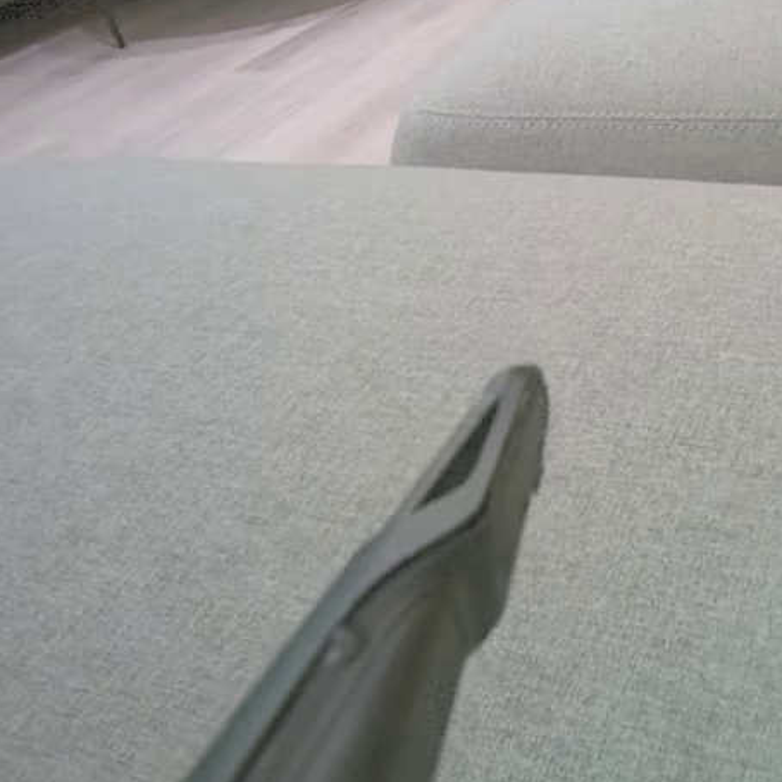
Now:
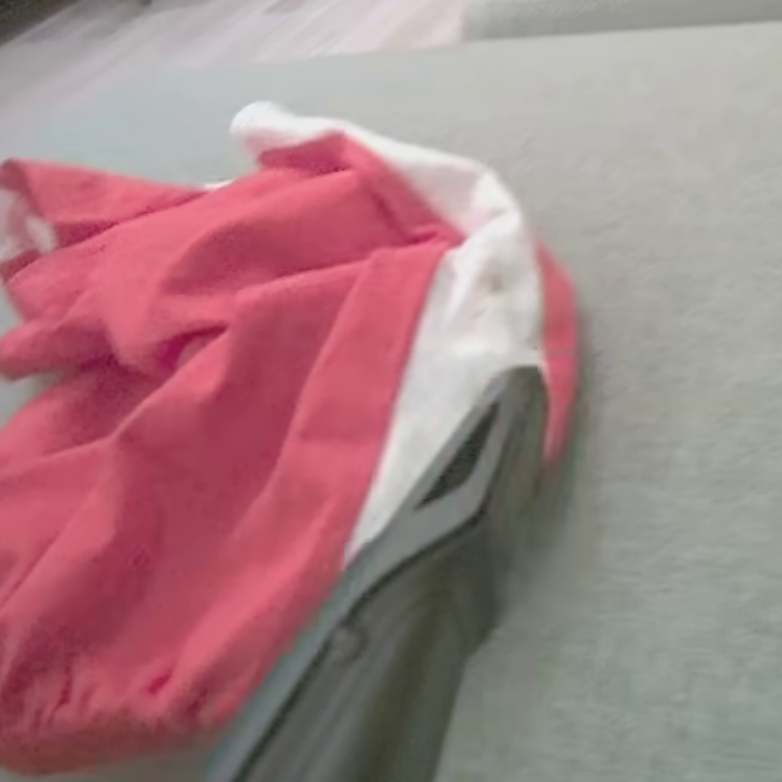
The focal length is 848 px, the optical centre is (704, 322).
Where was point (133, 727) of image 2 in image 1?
out of view
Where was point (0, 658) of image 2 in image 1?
out of view
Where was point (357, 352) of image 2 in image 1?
out of view
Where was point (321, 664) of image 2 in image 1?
on the gripper
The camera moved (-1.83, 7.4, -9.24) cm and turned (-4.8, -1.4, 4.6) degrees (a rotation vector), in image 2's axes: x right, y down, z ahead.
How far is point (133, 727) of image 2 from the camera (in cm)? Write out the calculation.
Same point in image 1: out of view, so can't triangulate
Depth by eye ≈ 18.0 cm
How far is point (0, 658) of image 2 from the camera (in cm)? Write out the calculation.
Same point in image 1: out of view, so can't triangulate
Depth by eye ≈ 17.9 cm
